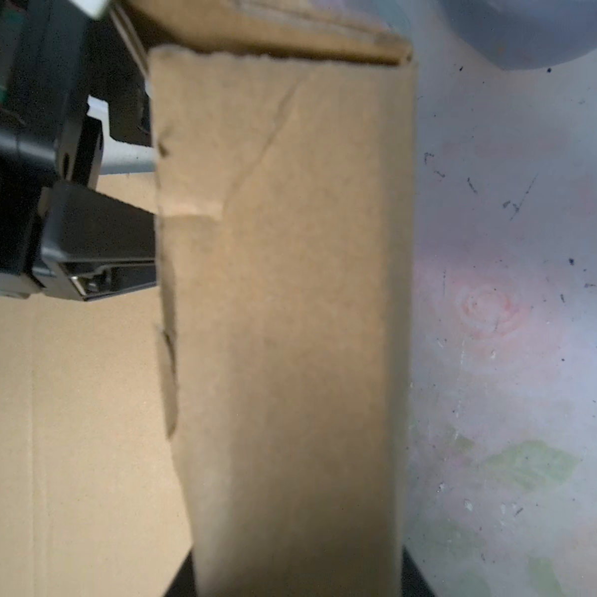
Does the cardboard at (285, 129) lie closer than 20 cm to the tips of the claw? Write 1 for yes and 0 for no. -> 1
